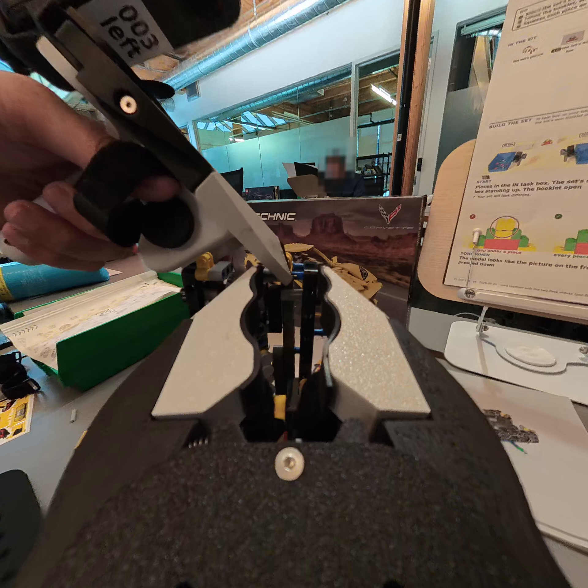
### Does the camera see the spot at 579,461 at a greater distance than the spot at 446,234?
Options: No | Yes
No

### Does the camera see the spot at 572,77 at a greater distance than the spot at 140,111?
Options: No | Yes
Yes

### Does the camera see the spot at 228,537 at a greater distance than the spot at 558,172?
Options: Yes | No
No

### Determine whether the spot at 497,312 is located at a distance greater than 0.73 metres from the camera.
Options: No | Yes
Yes

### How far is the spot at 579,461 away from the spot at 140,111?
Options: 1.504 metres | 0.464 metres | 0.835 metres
0.464 metres

